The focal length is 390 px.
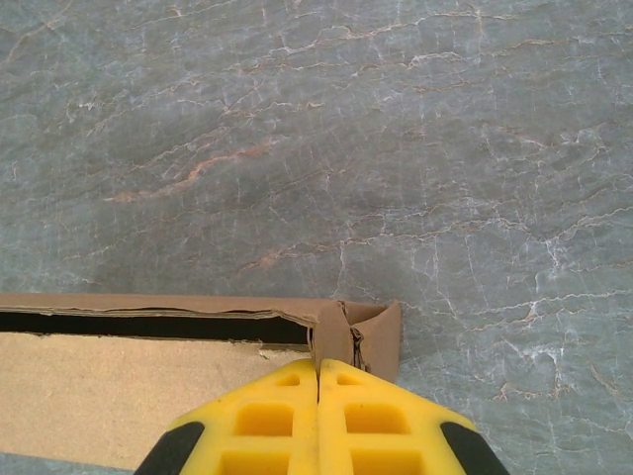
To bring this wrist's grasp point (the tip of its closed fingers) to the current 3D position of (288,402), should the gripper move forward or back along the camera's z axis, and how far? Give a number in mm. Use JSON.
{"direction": "back", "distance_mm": 22}

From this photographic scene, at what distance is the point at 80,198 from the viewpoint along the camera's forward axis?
383 millimetres

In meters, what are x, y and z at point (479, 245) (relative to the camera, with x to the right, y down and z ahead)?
(0.114, 0.008, 0.277)

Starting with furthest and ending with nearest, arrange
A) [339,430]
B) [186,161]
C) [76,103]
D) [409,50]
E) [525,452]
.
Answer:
[76,103]
[186,161]
[409,50]
[525,452]
[339,430]

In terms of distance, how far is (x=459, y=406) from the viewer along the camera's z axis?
0.26 meters

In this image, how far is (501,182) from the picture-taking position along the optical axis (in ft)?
0.93

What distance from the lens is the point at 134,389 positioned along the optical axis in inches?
5.45

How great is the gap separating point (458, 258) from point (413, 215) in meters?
0.05

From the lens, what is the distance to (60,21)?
17.99 inches

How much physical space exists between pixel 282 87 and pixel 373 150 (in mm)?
109

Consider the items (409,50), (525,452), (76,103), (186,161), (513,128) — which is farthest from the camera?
(76,103)

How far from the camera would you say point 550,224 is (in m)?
0.27

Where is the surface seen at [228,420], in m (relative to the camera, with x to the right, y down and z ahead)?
(-0.016, 0.032, 0.066)

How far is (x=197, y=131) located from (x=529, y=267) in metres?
0.30

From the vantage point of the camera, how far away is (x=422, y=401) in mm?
70

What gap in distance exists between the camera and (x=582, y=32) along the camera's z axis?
0.966ft

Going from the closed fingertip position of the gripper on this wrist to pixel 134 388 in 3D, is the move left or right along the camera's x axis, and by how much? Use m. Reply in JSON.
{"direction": "left", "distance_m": 0.068}

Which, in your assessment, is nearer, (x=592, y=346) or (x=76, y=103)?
(x=592, y=346)

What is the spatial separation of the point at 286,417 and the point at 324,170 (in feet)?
0.87

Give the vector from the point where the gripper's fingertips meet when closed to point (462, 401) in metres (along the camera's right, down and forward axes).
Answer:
(0.094, 0.076, 0.163)

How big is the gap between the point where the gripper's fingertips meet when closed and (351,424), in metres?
0.02

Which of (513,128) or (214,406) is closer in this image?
(214,406)

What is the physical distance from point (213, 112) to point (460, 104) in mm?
222

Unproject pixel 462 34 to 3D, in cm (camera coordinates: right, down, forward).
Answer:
(11.8, -16.7, 32.0)

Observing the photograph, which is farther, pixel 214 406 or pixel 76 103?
pixel 76 103

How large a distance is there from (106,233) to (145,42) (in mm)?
211

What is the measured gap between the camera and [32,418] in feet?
0.50
